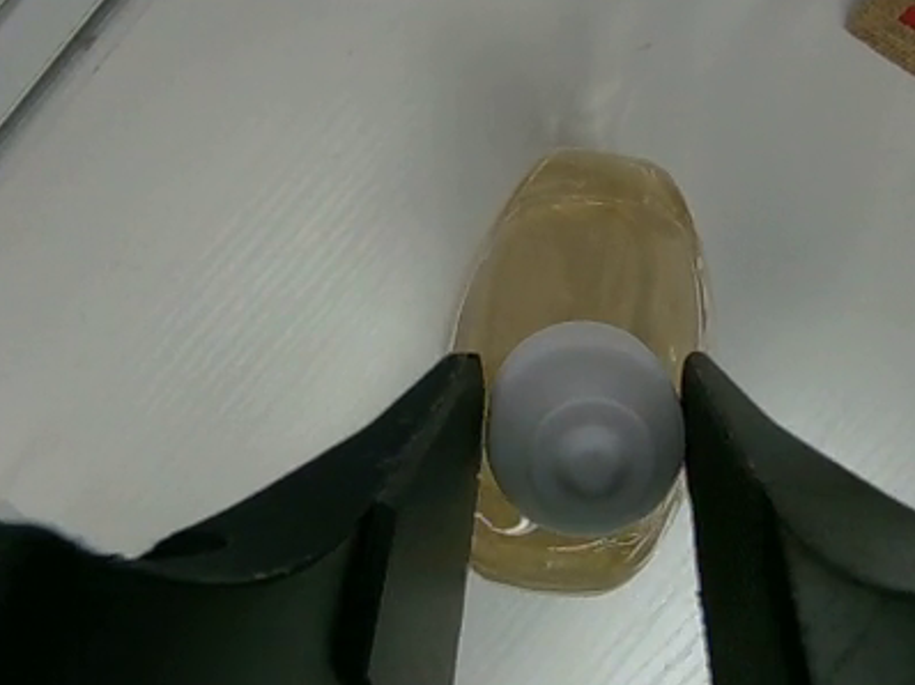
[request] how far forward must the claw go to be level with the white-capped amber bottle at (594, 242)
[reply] 1 inch.
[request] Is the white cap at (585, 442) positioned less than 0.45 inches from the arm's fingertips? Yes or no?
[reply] No.
